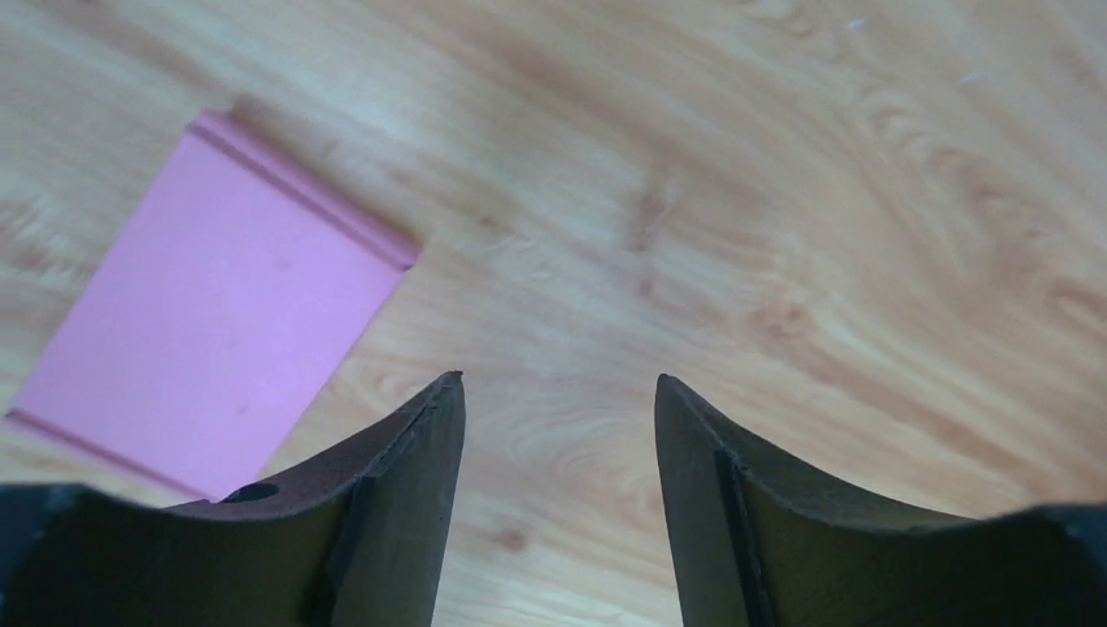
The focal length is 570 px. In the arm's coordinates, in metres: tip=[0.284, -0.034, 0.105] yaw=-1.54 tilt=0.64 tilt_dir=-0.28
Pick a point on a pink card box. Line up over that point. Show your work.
Pink card box: pixel (243, 281)
Where the gripper would land: (508, 295)
Error right in the image: about -0.097 m
Error up in the image: about 0.015 m
Image right, in the arm's axes = (cos(yaw), sin(yaw)) = (cos(-1.54), sin(-1.54)) = (0.031, -1.000)
Image up, in the arm's axes = (-sin(yaw), cos(yaw)) = (1.000, 0.031)
Move = error right * image right + error up * image up = -0.097 * (0.031, -1.000) + 0.015 * (1.000, 0.031) = (0.012, 0.097) m
New position = tip + move = (0.284, -0.034) + (0.012, 0.097) = (0.296, 0.063) m
Length of the move = sqrt(0.012^2 + 0.097^2) = 0.098 m
Lined up before the move (within 0.02 m)? 0.098 >= 0.02, so no
